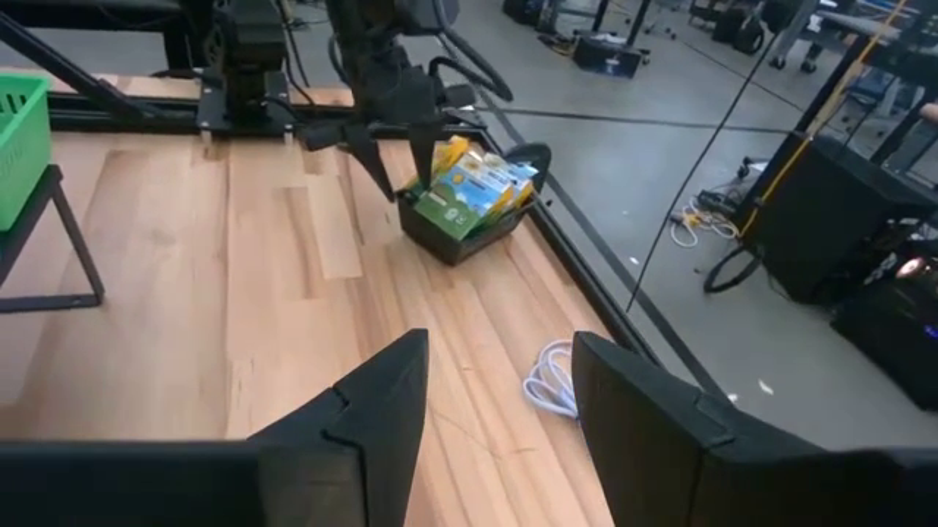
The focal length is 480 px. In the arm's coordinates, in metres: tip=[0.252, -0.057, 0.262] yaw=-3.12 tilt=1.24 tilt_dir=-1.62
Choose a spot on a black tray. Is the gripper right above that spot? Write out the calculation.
Black tray: at (450, 249)
Going straight down, the gripper lands: below the picture
Gap right in the picture ~ 0.021 m
Gap up in the picture ~ 0.352 m
Picture right, in the arm's axes = (cos(yaw), sin(yaw)) = (cos(-3.12), sin(-3.12)) = (-1.000, -0.022)
Picture up, in the arm's axes = (-sin(yaw), cos(yaw)) = (0.022, -1.000)
Move = gap right * picture right + gap up * picture up = 0.021 * (-1.000, -0.022) + 0.352 * (0.022, -1.000) = (-0.013, -0.352) m
New position = tip + move = (0.252, -0.057) + (-0.013, -0.352) = (0.239, -0.409) m
Length of the move = sqrt((-0.013)**2 + (-0.352)**2) = 0.352 m
Lined up (within 0.02 m)? 0.352 >= 0.02, so no
